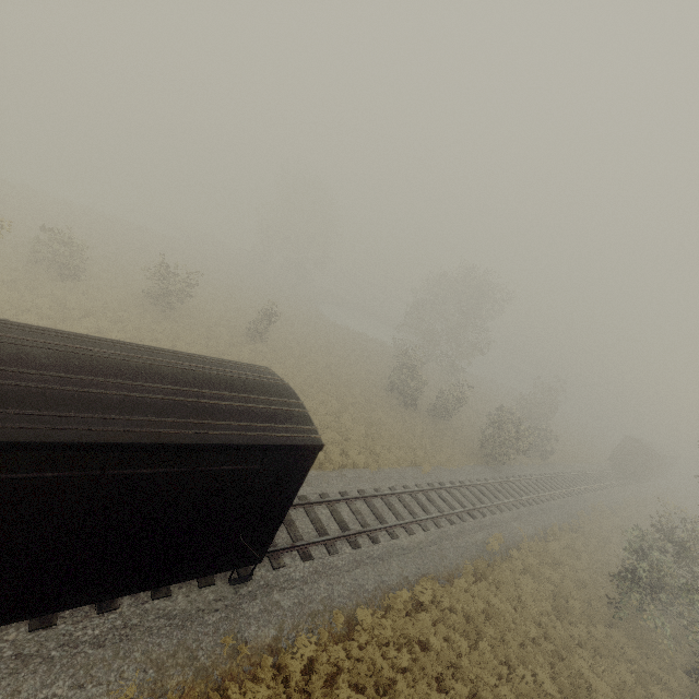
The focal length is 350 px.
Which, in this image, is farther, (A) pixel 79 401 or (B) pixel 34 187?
(B) pixel 34 187

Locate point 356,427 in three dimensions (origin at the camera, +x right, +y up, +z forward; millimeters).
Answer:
(439, -4825, 21594)

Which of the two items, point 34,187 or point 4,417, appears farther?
point 34,187

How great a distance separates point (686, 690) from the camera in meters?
13.9

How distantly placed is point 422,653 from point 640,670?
35.6 ft

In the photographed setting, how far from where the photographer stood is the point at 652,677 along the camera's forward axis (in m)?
13.9

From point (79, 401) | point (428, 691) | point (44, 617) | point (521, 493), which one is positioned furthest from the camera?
point (521, 493)

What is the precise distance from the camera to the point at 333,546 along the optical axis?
11.6 metres

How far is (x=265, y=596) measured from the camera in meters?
9.26

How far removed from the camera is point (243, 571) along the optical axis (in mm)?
9367

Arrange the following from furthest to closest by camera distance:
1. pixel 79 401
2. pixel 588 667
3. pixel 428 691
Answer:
pixel 588 667 → pixel 428 691 → pixel 79 401

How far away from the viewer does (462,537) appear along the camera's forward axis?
1582cm

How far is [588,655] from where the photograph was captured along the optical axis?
12.8m

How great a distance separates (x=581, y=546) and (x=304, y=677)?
63.9ft

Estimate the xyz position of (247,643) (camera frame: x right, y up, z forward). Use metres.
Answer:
(-2.38, -6.85, 8.13)

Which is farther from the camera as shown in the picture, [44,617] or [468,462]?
[468,462]

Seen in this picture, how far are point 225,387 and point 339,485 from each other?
30.6 feet

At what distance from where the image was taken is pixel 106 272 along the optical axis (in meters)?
26.0

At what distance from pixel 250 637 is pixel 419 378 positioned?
22.9m

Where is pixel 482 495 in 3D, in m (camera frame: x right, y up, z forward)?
(7.71, -8.47, 20.30)
